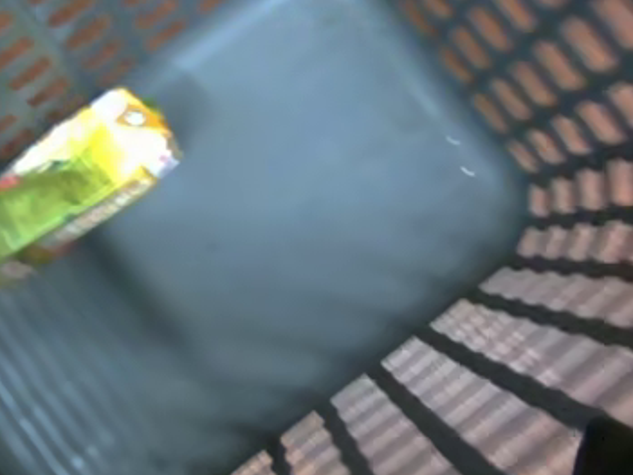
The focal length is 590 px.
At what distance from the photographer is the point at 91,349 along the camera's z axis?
0.35 metres

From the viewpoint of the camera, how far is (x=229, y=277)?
357 millimetres

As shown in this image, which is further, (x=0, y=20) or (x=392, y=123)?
(x=392, y=123)

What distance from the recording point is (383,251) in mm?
365

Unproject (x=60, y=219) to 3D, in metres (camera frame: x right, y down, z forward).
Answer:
(-0.135, -0.010, 0.296)

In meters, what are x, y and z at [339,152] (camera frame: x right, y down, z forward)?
(0.013, -0.052, 0.367)

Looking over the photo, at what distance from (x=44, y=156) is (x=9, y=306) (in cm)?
10.1

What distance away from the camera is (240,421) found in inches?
13.80

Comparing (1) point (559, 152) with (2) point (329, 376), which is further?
(2) point (329, 376)

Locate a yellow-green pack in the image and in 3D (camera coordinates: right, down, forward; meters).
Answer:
[65, 185], at (-0.134, -0.028, 0.302)

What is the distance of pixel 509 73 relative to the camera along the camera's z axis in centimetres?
31.6

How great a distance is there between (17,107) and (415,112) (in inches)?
9.16

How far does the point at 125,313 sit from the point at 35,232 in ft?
0.27

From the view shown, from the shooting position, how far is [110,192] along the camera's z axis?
0.30m

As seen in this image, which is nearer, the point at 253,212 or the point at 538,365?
the point at 538,365

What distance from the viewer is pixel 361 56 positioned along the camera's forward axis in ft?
1.22

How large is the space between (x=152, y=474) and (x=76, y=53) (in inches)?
9.67

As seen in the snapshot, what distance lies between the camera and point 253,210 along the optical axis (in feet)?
1.18
